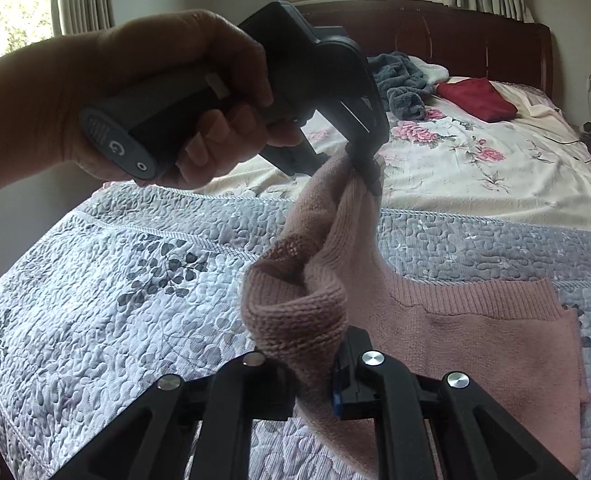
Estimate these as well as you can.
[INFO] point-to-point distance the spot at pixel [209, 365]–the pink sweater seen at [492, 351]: 331 millimetres
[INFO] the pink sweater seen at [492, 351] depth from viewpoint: 237 millimetres
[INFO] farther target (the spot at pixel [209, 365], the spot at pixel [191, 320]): the spot at pixel [191, 320]
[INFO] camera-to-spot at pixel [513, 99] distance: 845 millimetres
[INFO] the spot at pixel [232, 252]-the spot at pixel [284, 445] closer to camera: the spot at pixel [284, 445]
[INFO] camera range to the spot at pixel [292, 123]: 164 millimetres
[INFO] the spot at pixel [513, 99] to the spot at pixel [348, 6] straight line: 1068 millimetres
